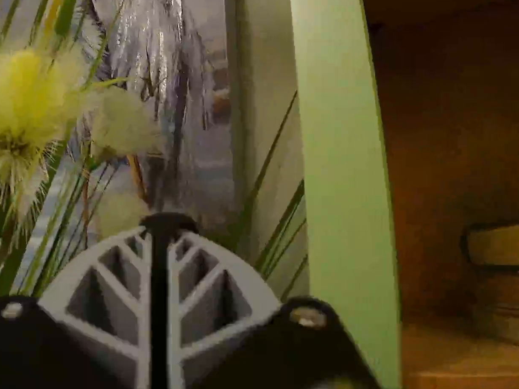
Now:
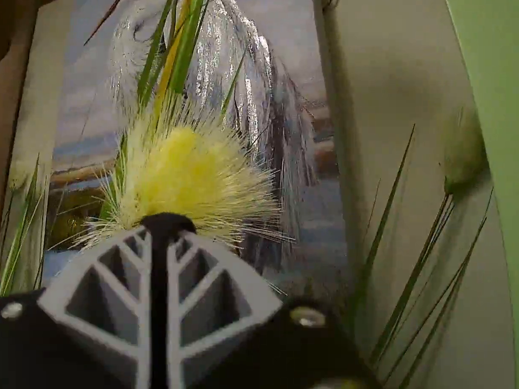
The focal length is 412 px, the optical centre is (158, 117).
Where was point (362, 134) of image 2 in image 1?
[257, 84]
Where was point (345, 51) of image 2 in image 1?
[250, 8]
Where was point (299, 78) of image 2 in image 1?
[205, 31]
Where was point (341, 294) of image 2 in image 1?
[227, 224]
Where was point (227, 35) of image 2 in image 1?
out of view
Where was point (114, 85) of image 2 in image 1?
hidden
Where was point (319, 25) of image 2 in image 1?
out of view
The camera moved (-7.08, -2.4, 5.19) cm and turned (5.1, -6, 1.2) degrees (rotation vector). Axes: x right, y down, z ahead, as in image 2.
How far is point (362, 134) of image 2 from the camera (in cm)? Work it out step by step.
In image 1: (257, 84)
Lens distortion: too large to triangulate
Depth ≈ 57.8 cm
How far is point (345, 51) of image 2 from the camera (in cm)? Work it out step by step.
In image 1: (250, 8)
Lens distortion: too large to triangulate
Depth ≈ 63.8 cm
